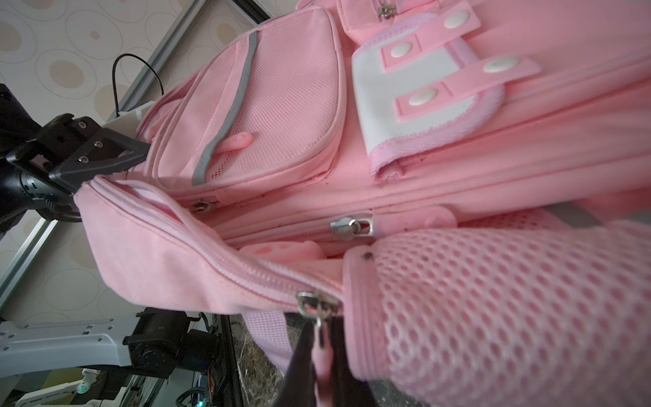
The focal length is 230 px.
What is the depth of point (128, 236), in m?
0.130
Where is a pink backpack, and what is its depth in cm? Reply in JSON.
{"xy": [371, 120], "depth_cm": 11.6}
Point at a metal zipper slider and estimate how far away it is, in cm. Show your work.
Pixel: (353, 226)
Edge pixels: (332, 231), (373, 224)
Size in pixels = √((373 - 332)² + (231 - 224)²) = 42 px
True size ≈ 2.0 cm
Depth = focal length · true size / size in pixels = 230 · 2.0 / 42 = 11.0 cm
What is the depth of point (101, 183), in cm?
15.4
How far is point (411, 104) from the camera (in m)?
0.109
